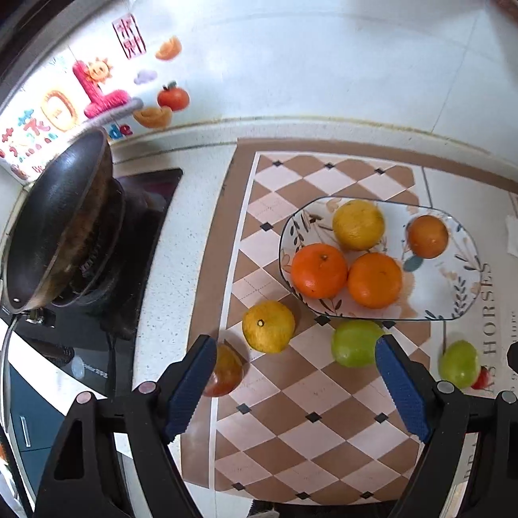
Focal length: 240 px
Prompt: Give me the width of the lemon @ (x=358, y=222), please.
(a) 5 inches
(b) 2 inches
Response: (b) 2 inches

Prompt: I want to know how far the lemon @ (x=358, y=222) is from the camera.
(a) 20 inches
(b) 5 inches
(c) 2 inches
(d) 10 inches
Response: (d) 10 inches

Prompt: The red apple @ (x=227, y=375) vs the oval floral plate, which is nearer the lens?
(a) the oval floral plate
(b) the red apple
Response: (b) the red apple

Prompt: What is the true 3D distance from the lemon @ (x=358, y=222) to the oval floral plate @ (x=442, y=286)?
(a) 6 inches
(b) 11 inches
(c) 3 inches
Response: (a) 6 inches

